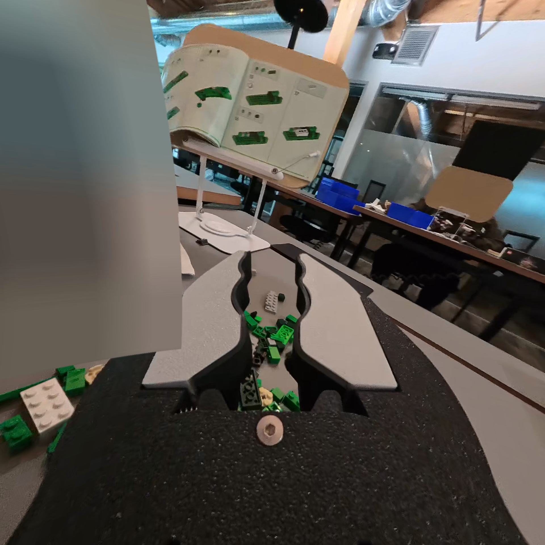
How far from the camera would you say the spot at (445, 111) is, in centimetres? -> 315.0
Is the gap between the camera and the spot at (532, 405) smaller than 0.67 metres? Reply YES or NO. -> YES.
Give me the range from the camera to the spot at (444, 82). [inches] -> 113.6
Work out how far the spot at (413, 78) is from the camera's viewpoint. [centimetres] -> 305.7
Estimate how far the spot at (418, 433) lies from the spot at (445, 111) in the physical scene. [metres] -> 4.491
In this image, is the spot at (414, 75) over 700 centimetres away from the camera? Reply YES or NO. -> NO.
